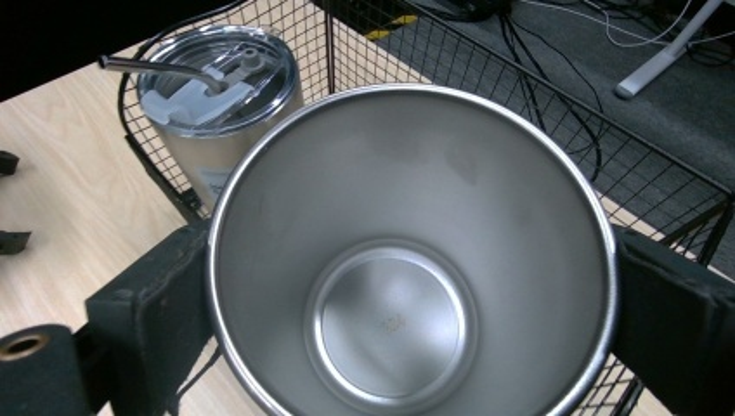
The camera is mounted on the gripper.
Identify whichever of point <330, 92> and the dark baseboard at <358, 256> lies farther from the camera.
no dark baseboard visible
